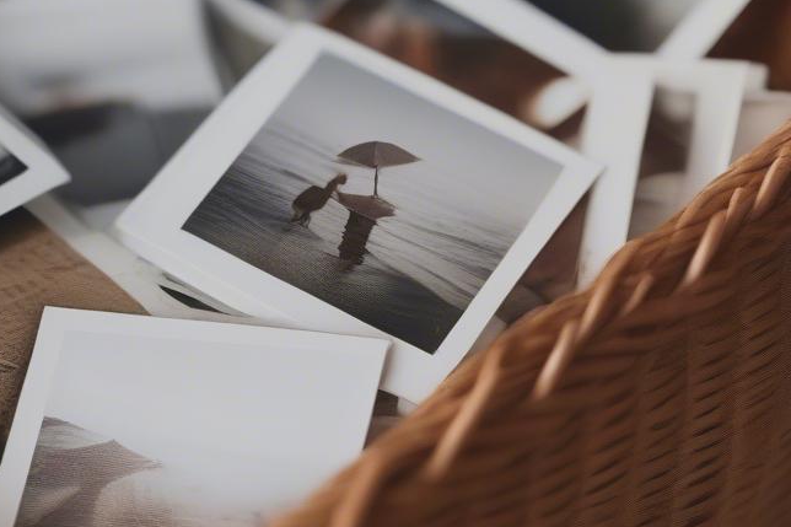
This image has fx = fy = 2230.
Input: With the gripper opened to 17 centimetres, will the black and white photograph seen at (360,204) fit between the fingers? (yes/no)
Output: Yes.
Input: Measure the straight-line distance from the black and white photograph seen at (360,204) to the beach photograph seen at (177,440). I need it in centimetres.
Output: 9.6 centimetres.
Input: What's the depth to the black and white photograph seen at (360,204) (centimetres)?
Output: 62.4 centimetres.
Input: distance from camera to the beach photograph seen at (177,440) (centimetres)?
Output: 57.3 centimetres.
